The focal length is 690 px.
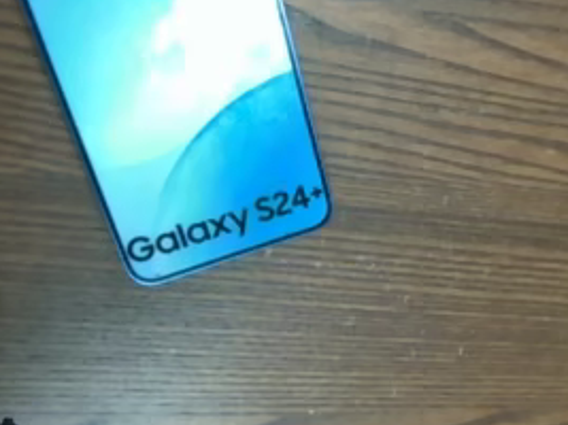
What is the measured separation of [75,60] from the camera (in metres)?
0.219

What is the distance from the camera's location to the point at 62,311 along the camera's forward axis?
0.249m

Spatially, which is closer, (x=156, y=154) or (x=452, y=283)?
(x=156, y=154)

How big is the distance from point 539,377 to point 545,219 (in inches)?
3.00

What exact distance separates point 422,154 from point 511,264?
2.60 inches

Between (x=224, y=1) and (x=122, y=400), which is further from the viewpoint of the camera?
(x=122, y=400)

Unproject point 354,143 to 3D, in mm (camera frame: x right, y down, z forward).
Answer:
(26, -25, 254)

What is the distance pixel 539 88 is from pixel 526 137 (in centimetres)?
2.0

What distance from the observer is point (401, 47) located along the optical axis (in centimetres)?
24.8

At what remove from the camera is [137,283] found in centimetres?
25.1

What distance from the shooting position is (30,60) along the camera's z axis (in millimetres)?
225

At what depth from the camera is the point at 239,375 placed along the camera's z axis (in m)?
0.271

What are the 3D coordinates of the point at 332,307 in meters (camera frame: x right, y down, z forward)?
(0.020, 0.037, 0.271)

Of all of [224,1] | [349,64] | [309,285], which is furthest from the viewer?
[309,285]

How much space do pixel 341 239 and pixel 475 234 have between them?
0.188 ft

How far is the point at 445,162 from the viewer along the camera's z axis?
0.865ft

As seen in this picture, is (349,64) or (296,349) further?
(296,349)

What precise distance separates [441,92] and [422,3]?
1.30 inches

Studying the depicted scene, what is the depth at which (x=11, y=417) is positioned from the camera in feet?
0.839

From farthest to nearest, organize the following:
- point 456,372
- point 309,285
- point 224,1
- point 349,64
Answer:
point 456,372, point 309,285, point 349,64, point 224,1

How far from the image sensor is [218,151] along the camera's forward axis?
235 mm

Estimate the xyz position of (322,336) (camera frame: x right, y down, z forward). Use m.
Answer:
(0.016, 0.049, 0.273)

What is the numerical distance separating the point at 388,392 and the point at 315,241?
0.253ft
